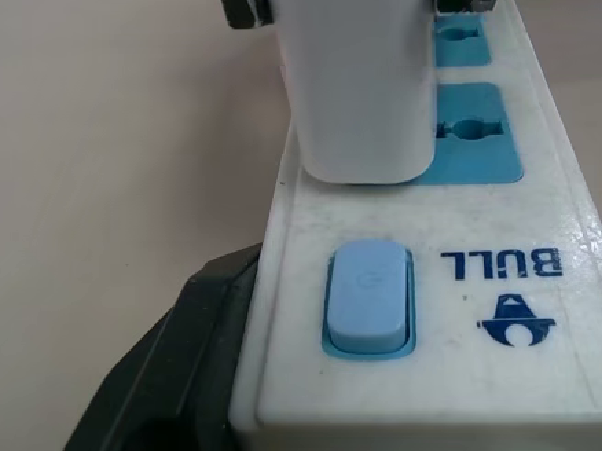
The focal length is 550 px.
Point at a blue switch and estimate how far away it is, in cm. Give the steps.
Position in the image: (370, 297)
Opposite edges: (326, 298), (411, 298)
Apparent size = 411 - 326 = 85 px
Actual size: about 1.2 cm
Depth = focal length * actual size / apparent size = 550 * 1.2 / 85 = 7.8 cm
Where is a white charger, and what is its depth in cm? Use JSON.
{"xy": [348, 41], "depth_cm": 7.4}
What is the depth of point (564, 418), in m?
0.065
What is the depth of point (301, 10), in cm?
7.1
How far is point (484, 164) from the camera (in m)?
0.099
